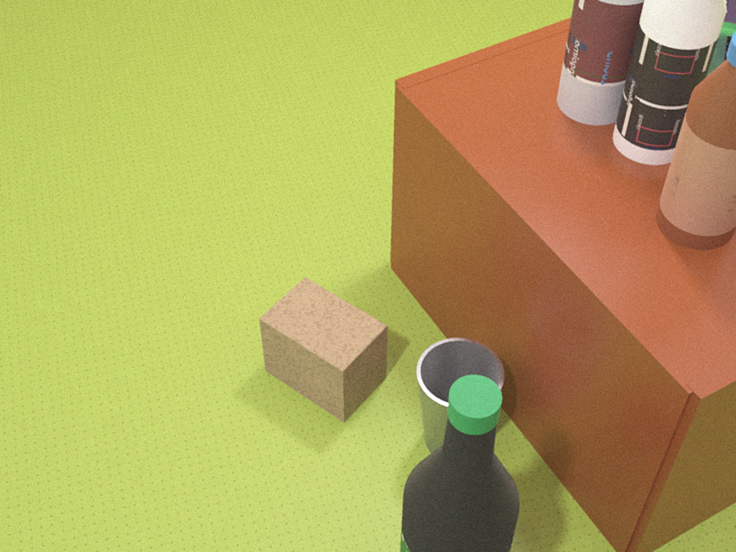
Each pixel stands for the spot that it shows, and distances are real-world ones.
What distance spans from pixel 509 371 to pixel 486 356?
0.044 meters

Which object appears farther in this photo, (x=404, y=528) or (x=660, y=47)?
(x=660, y=47)

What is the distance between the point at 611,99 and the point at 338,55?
0.544m

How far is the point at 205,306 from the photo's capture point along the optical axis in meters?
1.017

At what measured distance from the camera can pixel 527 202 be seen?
783 mm

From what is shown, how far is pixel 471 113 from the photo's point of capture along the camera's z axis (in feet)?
2.802

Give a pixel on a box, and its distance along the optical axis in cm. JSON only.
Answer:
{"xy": [324, 348], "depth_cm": 88.3}

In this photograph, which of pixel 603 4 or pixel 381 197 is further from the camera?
pixel 381 197

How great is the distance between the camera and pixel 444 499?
24.69 inches

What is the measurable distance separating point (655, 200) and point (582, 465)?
22.4cm

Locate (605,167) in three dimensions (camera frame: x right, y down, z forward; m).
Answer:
(0.188, -0.086, 0.809)

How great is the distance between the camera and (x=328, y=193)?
112.6 cm

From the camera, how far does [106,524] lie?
33.73 inches

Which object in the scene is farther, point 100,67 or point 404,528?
point 100,67

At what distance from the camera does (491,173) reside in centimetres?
80.4

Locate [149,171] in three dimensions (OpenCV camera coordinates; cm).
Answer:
(-24.6, -11.8, 115.0)

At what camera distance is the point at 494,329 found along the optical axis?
0.888 metres

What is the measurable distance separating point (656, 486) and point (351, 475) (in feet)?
0.874
